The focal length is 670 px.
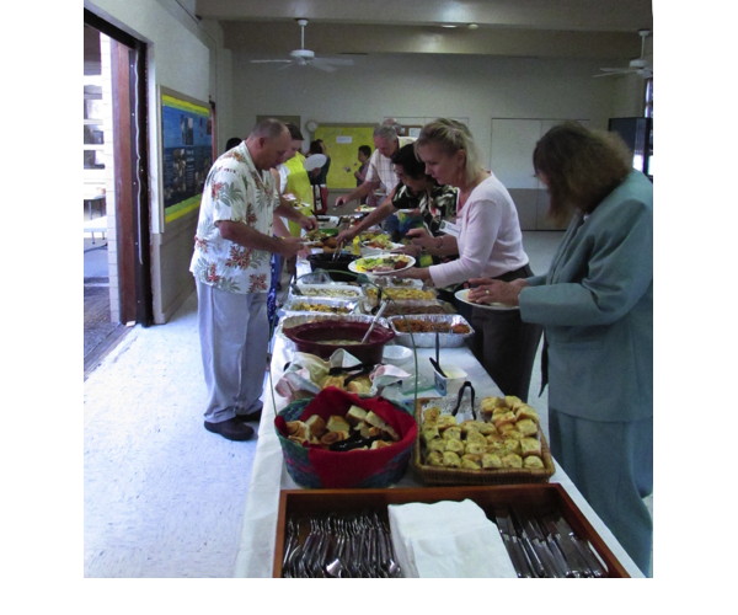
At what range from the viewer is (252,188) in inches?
105

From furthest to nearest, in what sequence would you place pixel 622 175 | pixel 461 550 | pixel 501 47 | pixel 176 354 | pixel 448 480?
pixel 501 47, pixel 176 354, pixel 622 175, pixel 448 480, pixel 461 550

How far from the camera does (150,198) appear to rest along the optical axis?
186 inches

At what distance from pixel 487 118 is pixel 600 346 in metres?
9.70

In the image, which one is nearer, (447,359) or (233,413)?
(447,359)

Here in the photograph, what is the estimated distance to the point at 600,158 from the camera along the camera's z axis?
1.51m

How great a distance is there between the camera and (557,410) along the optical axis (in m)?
1.71

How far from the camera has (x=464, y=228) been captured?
90.8 inches

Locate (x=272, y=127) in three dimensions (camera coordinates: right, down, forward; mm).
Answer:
(-381, -710, 2652)

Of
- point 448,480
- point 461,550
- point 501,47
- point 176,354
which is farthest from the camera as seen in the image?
point 501,47

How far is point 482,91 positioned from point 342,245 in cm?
771

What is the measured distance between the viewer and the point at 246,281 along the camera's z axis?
8.91 feet

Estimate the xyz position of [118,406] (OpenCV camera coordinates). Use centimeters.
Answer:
(-121, 48, 326)

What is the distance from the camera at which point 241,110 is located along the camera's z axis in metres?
10.1

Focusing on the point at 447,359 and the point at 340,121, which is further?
the point at 340,121

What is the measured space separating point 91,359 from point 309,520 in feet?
10.4

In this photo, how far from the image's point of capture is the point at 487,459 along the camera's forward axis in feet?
3.97

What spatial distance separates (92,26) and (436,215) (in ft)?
6.99

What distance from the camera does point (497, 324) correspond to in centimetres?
227

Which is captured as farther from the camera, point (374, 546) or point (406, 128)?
point (406, 128)

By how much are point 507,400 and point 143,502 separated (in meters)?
1.52

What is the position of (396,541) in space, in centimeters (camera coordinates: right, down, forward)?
(4, 35, 101)

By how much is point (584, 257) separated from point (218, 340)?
1693mm
